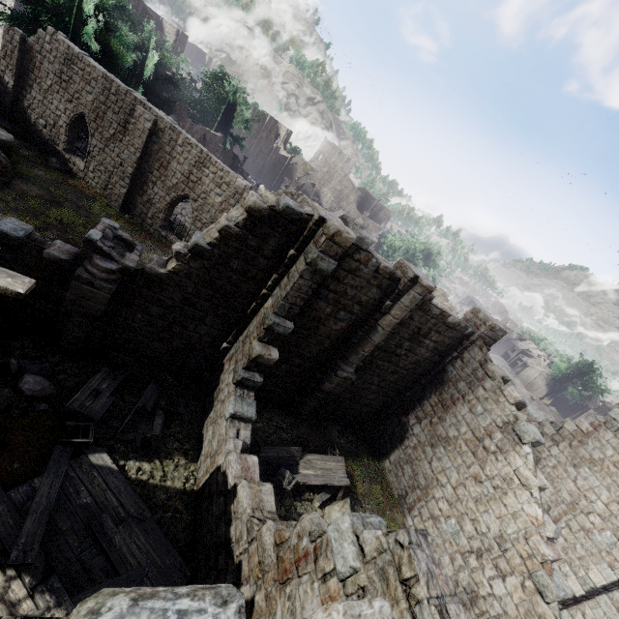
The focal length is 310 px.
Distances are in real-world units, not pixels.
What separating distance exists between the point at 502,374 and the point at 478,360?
1.17m

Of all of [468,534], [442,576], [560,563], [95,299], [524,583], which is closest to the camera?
[442,576]

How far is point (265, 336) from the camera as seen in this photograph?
32.4 feet

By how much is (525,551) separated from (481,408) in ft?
14.9

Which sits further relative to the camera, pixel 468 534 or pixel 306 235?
pixel 468 534

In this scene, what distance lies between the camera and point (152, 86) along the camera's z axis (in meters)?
33.1

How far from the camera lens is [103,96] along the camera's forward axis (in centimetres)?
1842

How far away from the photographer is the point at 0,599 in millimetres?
5395

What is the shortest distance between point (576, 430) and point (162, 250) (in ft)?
78.2

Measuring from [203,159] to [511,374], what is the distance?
240 ft

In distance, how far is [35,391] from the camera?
832 cm

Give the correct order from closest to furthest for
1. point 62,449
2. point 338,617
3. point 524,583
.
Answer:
point 338,617 → point 62,449 → point 524,583

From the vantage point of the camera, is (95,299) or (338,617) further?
(95,299)

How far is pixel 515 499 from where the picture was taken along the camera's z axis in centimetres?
1044

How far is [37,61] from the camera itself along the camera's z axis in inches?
742

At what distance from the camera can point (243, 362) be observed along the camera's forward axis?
393 inches

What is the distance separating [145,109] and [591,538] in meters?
29.5

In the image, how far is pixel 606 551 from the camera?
11.4 meters

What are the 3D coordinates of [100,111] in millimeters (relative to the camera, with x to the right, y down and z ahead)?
(-12707, -12002, 18781)

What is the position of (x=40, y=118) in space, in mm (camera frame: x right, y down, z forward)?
(-17461, -12382, 20062)

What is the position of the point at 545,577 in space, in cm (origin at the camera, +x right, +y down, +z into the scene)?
(693, 790, 911)

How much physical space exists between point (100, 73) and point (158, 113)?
420cm

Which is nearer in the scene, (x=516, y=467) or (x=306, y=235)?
(x=306, y=235)
